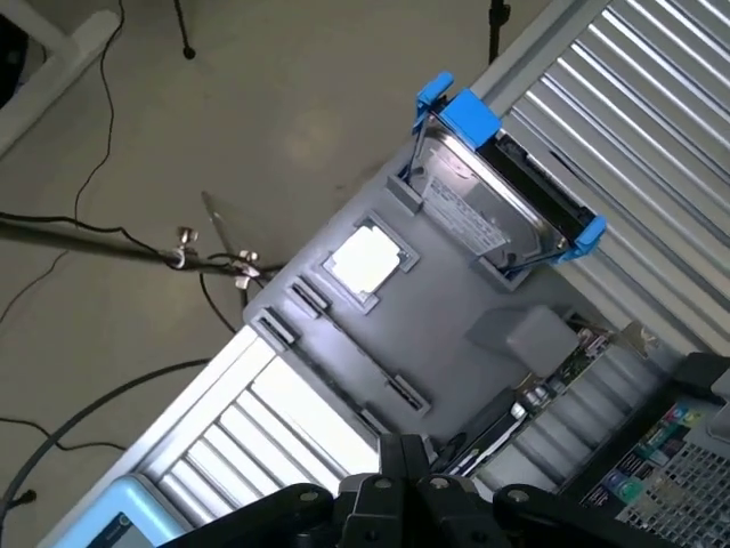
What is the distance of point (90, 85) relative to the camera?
1285mm

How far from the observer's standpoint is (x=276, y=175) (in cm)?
125.0

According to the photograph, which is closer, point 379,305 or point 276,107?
point 379,305

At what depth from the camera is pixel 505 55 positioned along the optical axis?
0.386 metres

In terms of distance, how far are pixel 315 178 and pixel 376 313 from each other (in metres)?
0.944

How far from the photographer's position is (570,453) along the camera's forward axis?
1.187ft

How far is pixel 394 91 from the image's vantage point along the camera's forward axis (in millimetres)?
1260

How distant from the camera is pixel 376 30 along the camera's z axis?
1270 mm

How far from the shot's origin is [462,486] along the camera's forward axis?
0.351 feet

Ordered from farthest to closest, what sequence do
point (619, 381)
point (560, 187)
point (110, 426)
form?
1. point (110, 426)
2. point (619, 381)
3. point (560, 187)

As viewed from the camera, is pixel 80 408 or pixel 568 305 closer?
pixel 568 305

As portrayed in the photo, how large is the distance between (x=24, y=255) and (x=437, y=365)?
4.516 ft

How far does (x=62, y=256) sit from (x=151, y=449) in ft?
3.761

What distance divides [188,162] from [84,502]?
1.064 metres

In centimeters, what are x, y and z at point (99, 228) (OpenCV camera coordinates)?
(-74.3, -14.2, 125.2)

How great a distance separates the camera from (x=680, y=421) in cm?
32.6

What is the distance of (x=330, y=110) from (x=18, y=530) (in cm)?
143.8

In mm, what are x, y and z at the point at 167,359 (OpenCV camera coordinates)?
(-543, 220, 1233)

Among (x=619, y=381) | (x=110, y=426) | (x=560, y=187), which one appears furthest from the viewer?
(x=110, y=426)

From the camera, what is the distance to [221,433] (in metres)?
0.372

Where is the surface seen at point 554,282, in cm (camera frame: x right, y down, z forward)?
(15.7, 0.3, 36.7)

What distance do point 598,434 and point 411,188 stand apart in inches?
9.82

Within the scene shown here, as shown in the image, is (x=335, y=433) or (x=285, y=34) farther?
(x=285, y=34)
